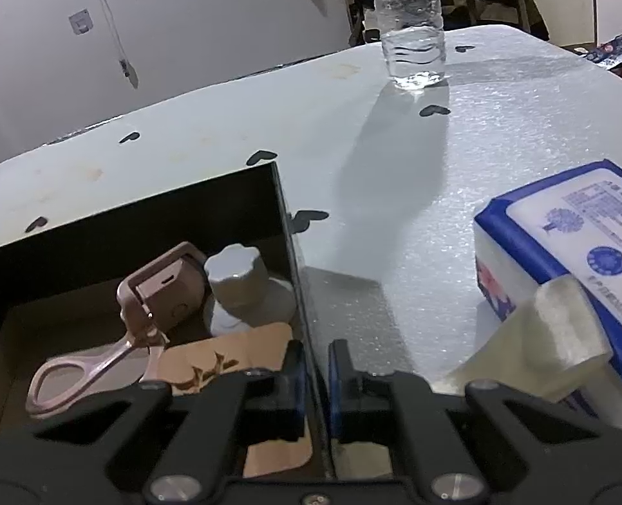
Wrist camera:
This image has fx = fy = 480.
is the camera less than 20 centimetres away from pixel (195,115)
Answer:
no
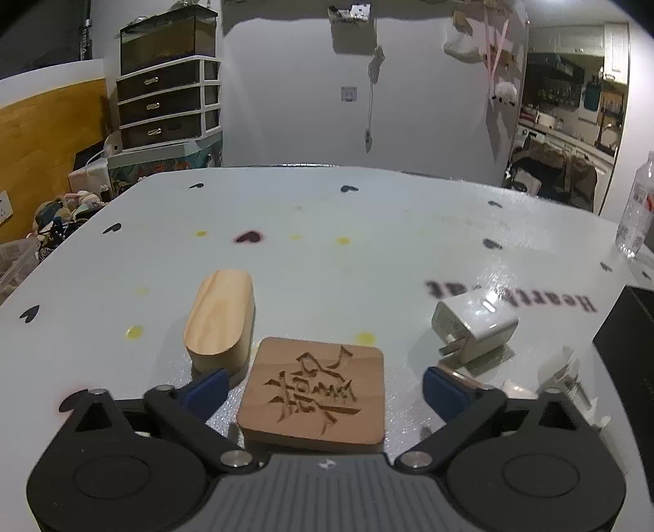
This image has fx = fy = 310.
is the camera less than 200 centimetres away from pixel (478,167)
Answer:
yes
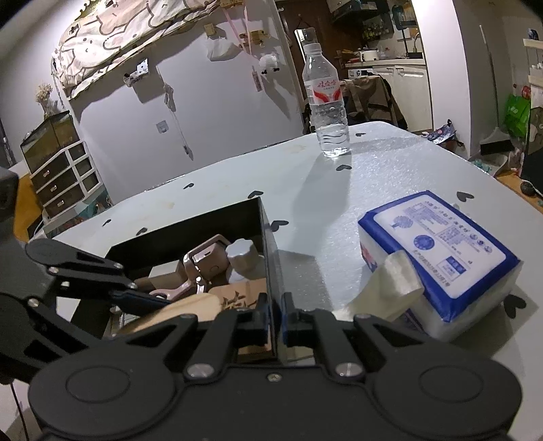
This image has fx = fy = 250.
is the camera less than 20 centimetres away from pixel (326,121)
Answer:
no
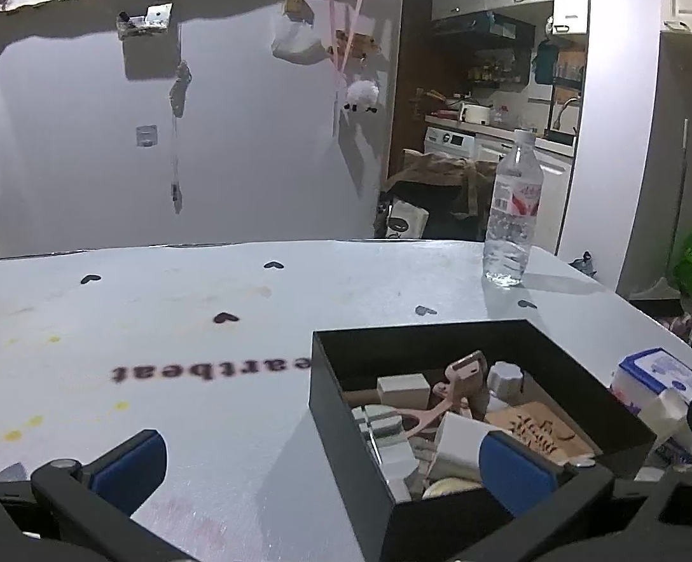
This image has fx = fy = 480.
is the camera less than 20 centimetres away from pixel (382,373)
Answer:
no
